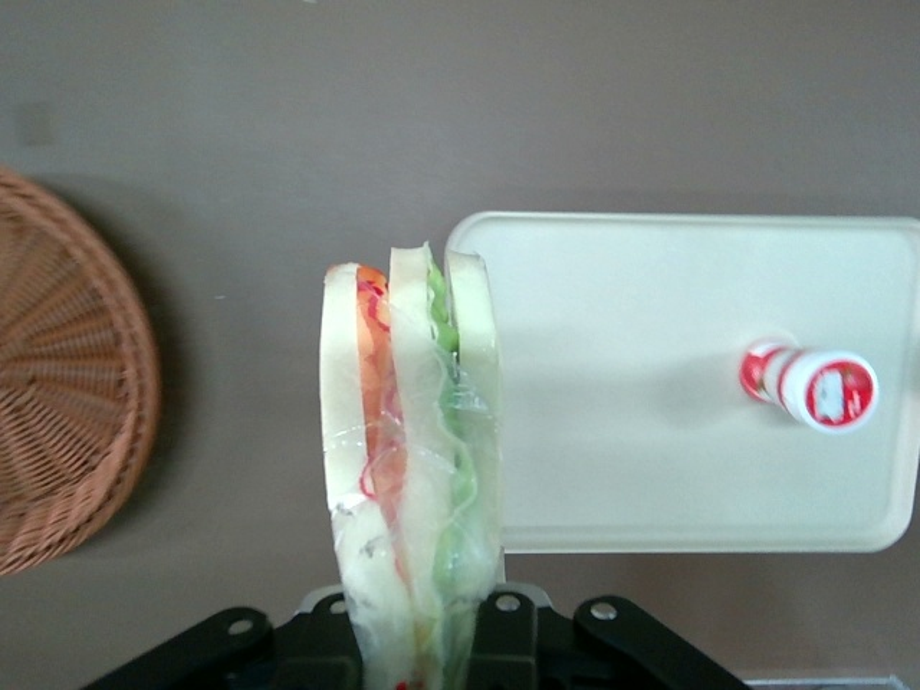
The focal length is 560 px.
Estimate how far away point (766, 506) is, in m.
0.448
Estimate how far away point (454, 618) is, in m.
0.107
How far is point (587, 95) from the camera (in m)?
0.403
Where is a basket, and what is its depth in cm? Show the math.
Position in the image: (78, 352)
Endpoints: (79, 217), (79, 542)
Size in pixels = 542 - 217 = 325 px
Real size ≈ 22.1 cm
Depth = focal length × real size / size in pixels = 560 × 22.1 / 325 = 38.1 cm
